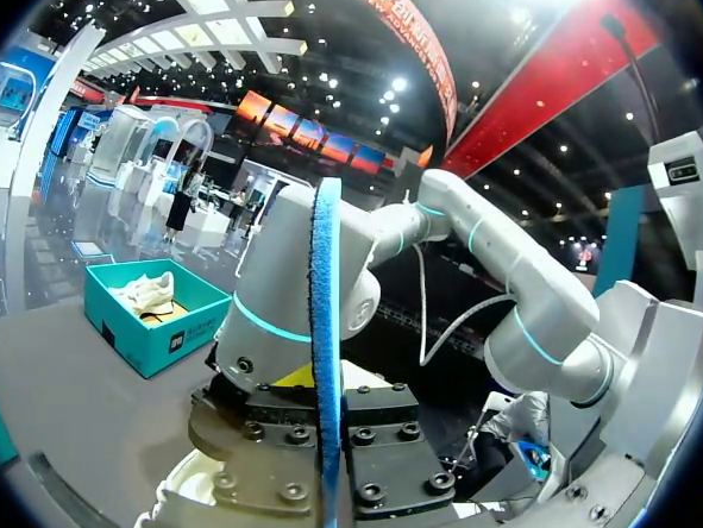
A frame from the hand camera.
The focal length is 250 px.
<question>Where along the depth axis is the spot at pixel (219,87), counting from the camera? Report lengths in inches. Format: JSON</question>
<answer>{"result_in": 209.7}</answer>
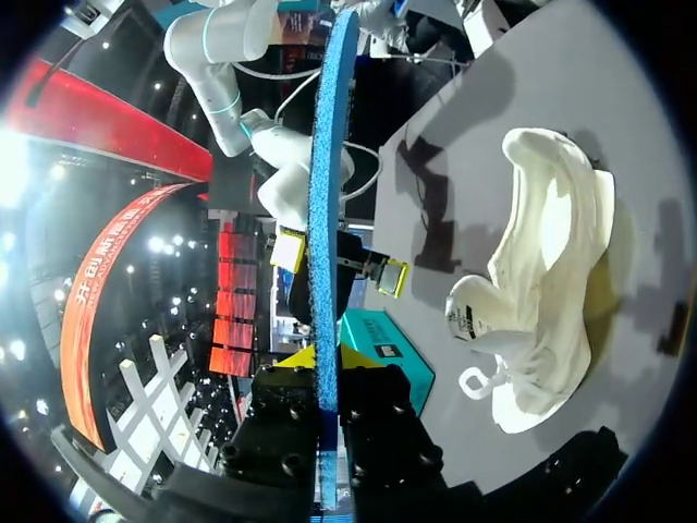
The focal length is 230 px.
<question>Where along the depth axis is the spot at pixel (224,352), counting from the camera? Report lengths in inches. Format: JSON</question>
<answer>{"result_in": 220.1}</answer>
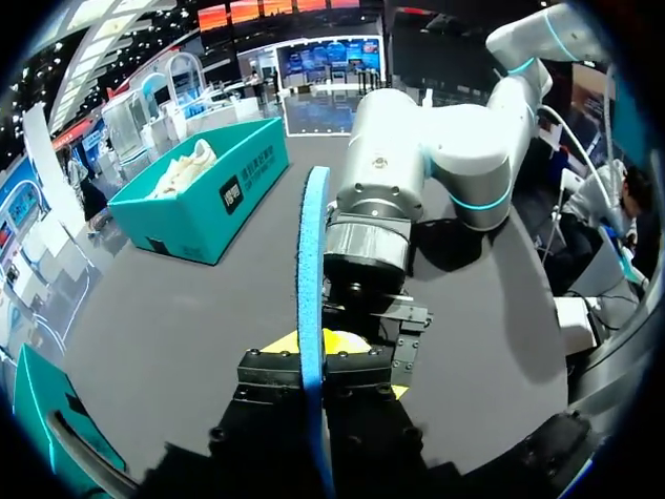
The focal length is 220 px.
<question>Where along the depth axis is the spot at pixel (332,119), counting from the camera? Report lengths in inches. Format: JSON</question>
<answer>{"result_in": 133.1}</answer>
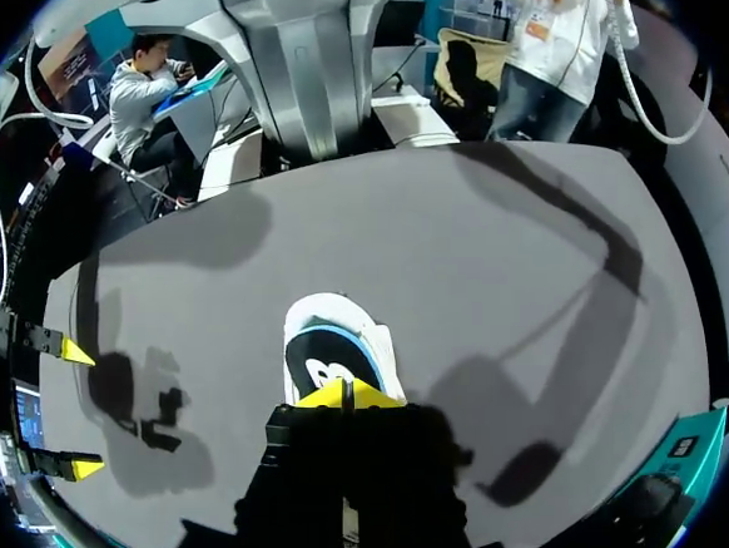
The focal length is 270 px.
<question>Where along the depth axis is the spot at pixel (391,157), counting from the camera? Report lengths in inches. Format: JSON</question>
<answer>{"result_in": 14.8}</answer>
